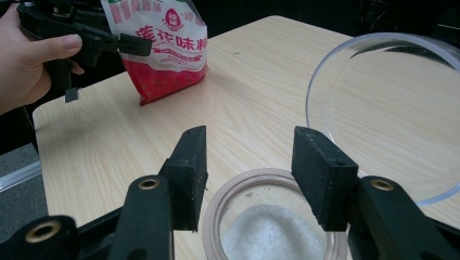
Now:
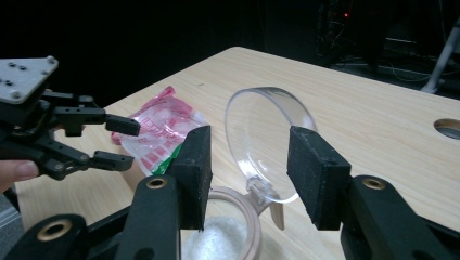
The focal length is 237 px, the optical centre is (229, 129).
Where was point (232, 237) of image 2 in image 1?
[294, 235]
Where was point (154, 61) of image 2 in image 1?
hidden
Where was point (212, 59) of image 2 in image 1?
[248, 26]
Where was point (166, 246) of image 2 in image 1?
on the gripper
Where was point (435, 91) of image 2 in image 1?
out of view
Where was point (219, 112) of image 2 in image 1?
[257, 84]
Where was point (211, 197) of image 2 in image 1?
[269, 182]
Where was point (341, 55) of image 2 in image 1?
hidden
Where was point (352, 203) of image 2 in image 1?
on the gripper
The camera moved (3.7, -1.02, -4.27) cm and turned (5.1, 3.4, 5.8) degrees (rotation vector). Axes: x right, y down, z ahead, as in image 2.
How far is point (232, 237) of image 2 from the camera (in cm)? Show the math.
Match in image 1: (294, 235)
Lens distortion: small
Without the rotation = (294, 235) rotated by (-5.1, -3.4, -5.8) degrees = (293, 253)
Shift in x = 293 − 232 = 61 px
Pixels from centre = 293 − 229 = 64 px
Depth = (focal length × move right − pixels from centre × move ahead) / shift = (237 × 3.7 − 64 × (-4.27)) / 61 = (876.9 − (-273.28)) / 61 = 1150.18 / 61 = 18.9 cm
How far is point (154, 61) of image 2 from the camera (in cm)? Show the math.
Match in image 1: hidden, so can't triangulate
Depth by eye ≈ 126.6 cm
